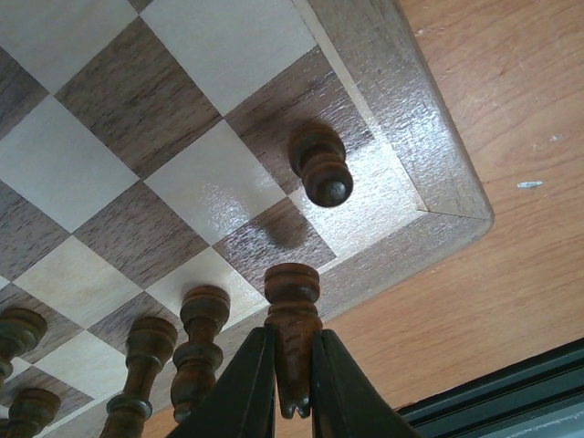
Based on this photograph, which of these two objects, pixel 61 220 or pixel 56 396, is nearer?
pixel 61 220

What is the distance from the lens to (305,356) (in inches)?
3.28

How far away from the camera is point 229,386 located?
0.201 ft

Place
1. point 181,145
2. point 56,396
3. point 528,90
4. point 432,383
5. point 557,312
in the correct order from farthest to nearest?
point 432,383 → point 557,312 → point 56,396 → point 528,90 → point 181,145

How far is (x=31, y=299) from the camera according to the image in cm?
12.2

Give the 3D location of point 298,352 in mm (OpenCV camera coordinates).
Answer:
(2, 31, 83)

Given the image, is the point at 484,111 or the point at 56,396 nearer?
the point at 484,111

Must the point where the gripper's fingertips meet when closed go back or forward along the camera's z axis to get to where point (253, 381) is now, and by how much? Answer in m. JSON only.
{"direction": "back", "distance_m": 0.032}

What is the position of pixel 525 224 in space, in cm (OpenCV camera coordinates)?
(10.3, 0.2, 15.4)

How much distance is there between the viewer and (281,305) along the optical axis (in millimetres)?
93

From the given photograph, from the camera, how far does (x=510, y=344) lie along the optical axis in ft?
0.64

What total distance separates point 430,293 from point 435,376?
0.07 metres

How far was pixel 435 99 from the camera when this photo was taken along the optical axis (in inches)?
3.86

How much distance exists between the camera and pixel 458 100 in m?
0.12

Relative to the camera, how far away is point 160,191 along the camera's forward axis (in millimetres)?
105

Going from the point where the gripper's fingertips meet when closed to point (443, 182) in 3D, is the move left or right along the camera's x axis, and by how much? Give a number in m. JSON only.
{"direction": "right", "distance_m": 0.047}

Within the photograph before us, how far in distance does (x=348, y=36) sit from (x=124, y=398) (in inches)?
4.70

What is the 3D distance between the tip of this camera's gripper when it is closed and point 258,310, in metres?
0.04

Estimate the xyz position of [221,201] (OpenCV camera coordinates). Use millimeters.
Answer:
(-21, -6, 109)

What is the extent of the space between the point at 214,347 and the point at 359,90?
0.09m

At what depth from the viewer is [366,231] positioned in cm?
11.9

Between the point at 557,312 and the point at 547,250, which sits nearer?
the point at 547,250

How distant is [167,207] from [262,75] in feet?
0.16

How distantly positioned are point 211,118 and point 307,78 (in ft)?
0.09

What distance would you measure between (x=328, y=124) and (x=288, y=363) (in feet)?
0.21

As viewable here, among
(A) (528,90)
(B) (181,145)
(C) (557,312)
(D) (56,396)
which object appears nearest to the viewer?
(B) (181,145)

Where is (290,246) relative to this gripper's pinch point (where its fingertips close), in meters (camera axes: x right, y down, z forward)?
(-0.001, -0.026, 0.025)
